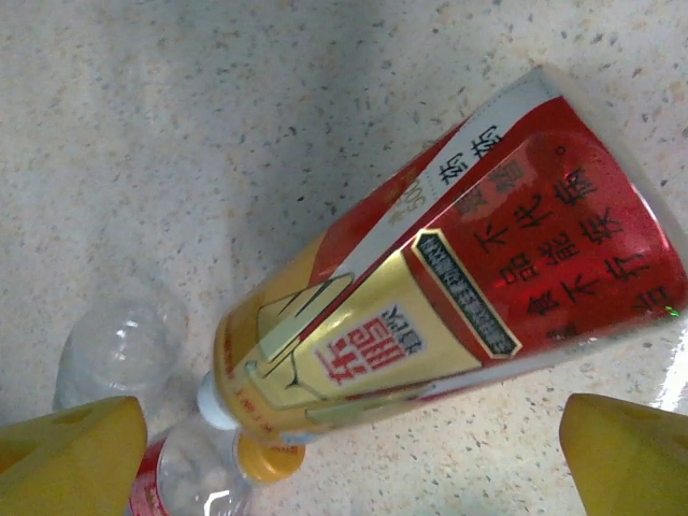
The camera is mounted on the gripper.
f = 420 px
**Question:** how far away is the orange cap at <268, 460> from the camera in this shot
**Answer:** 18.6 cm from the camera.

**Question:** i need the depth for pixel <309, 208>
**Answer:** Its depth is about 18.3 cm.

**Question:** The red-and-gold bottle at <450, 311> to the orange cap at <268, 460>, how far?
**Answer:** 13.0 cm

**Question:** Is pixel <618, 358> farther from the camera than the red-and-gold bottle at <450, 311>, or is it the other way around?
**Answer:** Pixel <618, 358>, by depth.

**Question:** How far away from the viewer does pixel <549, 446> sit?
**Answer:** It's 17.6 cm away.

